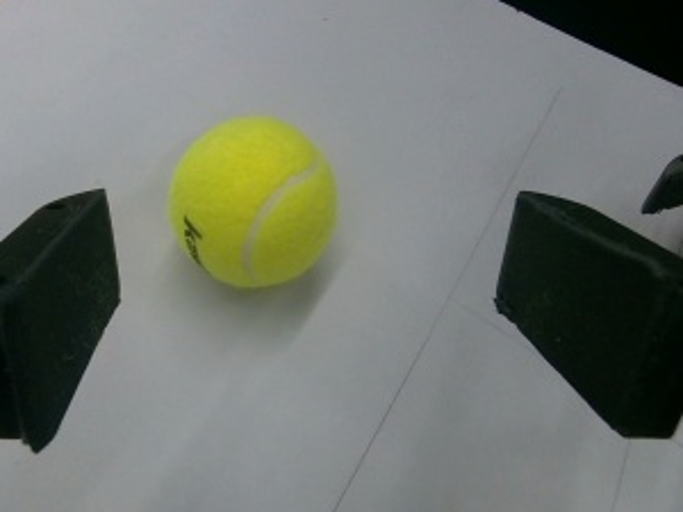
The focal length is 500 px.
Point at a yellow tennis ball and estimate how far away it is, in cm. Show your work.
Location: (251, 187)
Endpoints: (252, 117), (252, 285)
Apparent size = 285 − 117 = 168 px
Real size ≈ 6.2 cm
Depth = focal length × real size / apparent size = 500 × 6.2 / 168 = 18.5 cm
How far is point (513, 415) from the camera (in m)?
0.206
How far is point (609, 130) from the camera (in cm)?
30.4
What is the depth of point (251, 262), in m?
0.177
